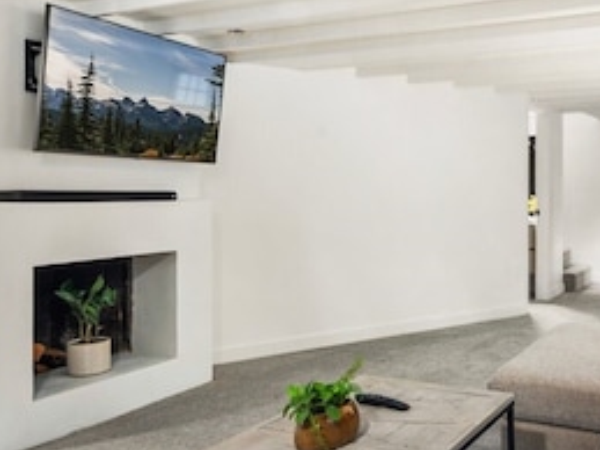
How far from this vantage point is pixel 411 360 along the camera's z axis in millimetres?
4795

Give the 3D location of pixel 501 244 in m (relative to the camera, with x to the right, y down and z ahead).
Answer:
(1.95, 0.19, 6.25)

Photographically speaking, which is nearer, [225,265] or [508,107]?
[225,265]

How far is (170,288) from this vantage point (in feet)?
14.1

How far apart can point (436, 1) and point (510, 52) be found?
1190 mm

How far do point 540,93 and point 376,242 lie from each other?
222 cm

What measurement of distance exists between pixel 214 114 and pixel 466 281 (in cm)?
293

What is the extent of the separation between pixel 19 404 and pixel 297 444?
2.00 m

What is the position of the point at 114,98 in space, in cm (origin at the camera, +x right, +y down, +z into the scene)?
(-90, -64, 382)

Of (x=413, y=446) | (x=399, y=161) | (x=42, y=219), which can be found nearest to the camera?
(x=413, y=446)

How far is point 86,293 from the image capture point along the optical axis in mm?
4091

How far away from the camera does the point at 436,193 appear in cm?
597

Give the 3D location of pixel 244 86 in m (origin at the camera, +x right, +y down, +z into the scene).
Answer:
(-0.34, -0.97, 5.08)

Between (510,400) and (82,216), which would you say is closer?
(510,400)

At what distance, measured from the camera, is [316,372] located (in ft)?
15.2

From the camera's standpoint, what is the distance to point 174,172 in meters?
4.48

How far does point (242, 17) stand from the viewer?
3.97 metres

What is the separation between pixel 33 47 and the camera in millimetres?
3741

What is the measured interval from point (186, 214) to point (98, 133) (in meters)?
0.74

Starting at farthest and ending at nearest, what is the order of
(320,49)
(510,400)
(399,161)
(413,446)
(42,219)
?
(399,161), (320,49), (42,219), (510,400), (413,446)

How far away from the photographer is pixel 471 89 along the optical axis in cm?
612

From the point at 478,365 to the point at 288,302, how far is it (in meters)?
1.55

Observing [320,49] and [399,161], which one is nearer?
[320,49]
